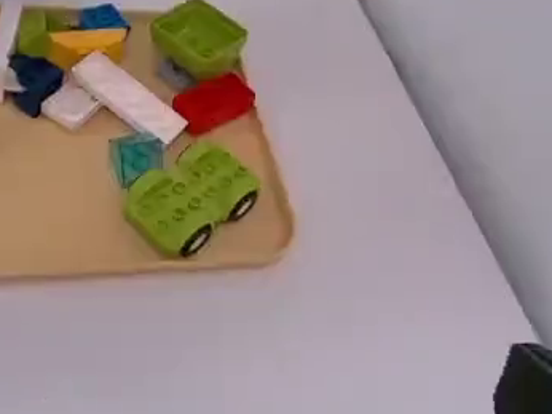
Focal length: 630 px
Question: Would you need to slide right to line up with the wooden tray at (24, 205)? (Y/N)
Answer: N

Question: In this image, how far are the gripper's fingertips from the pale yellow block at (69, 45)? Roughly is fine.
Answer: 44 cm.

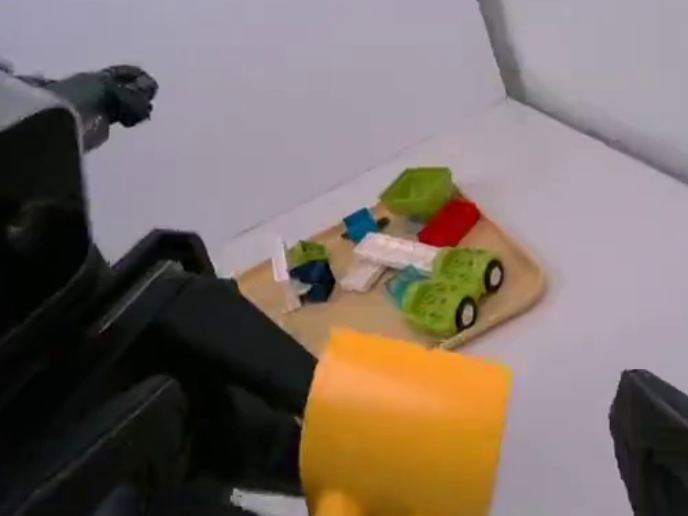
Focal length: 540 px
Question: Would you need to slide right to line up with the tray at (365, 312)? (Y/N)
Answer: N

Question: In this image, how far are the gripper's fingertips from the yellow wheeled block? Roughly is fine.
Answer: 1 cm.

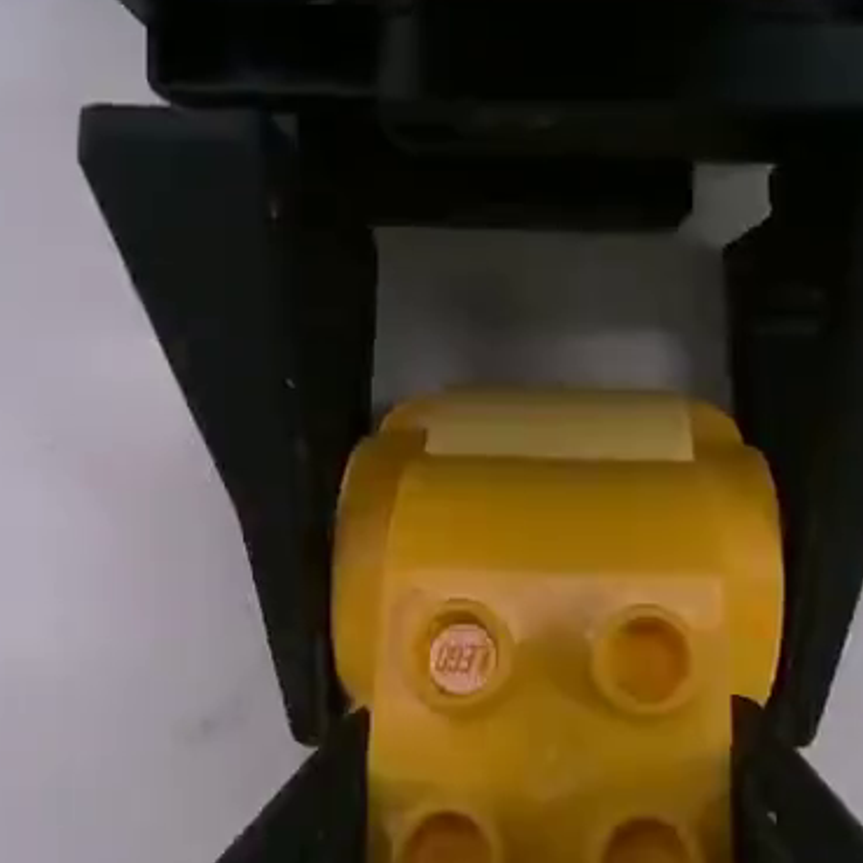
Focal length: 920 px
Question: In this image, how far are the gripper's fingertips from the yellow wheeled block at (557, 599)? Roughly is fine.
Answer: 2 cm.

